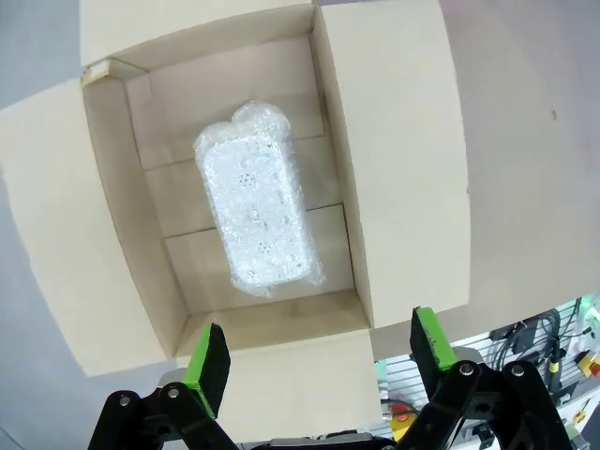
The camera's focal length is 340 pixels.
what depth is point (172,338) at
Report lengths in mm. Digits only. 404
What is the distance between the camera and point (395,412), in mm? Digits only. 710
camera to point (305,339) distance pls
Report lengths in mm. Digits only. 386
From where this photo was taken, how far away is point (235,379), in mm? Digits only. 386
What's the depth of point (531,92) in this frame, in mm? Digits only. 385
